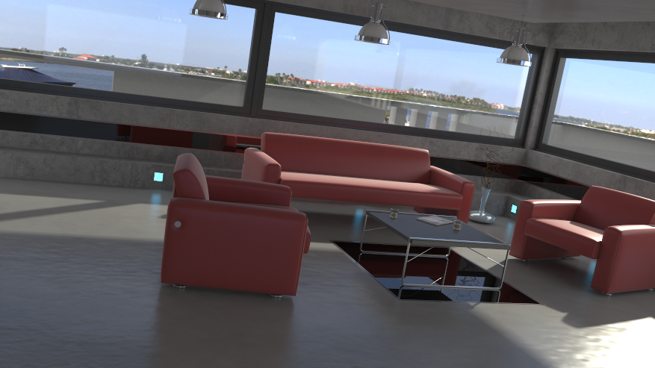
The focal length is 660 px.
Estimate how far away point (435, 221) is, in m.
6.531
